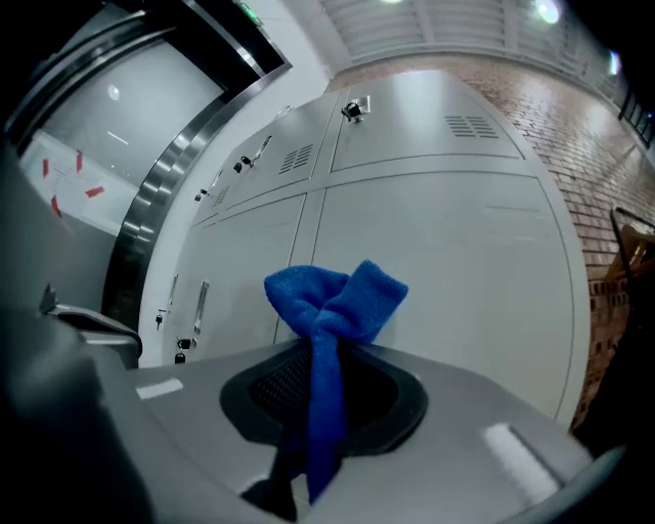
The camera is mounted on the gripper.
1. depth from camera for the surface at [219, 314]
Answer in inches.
around 8.5 inches
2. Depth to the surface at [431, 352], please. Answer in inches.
around 3.6 inches
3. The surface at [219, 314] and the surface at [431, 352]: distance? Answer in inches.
around 11.2 inches
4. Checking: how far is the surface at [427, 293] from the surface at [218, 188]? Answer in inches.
around 25.1 inches
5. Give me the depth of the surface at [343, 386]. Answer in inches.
around 3.3 inches
